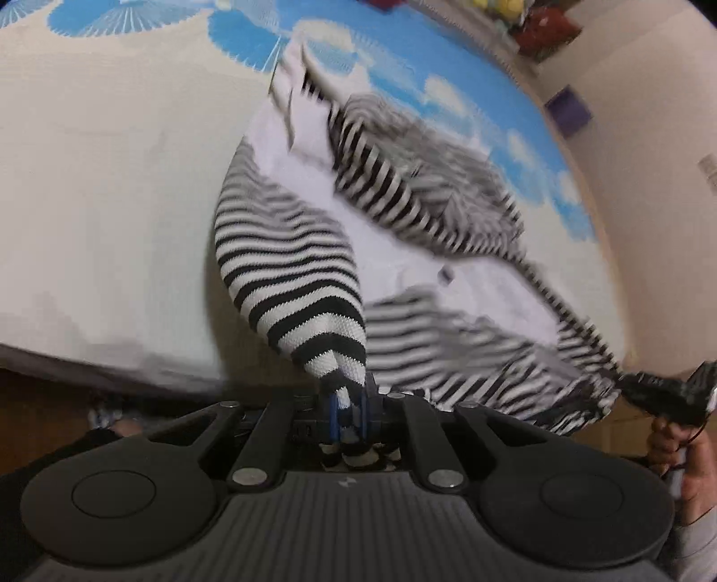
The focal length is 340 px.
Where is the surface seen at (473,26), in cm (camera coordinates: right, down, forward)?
(57.2, -130.1, 110.5)

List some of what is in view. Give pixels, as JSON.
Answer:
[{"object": "striped garment", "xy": [291, 268]}]

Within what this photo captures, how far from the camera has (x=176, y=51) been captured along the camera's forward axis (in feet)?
0.99

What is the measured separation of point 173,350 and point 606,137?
1.88 m

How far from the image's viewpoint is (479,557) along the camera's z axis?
0.04 meters

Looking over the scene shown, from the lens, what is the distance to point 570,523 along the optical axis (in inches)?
1.53

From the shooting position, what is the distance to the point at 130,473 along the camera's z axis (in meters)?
0.05

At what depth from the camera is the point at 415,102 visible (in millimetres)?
547

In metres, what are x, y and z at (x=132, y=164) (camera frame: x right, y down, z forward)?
(-0.211, -0.127, 0.245)

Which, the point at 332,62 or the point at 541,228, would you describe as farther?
the point at 541,228

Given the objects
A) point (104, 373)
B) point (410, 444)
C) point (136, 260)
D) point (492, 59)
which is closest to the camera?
point (410, 444)

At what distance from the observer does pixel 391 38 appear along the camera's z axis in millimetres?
635

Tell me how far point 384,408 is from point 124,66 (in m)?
0.46

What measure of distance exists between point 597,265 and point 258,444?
3.589 feet

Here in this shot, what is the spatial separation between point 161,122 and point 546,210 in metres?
0.82

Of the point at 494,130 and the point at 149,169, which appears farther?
the point at 494,130

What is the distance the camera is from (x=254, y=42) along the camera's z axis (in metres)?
0.38

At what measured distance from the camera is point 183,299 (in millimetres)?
242
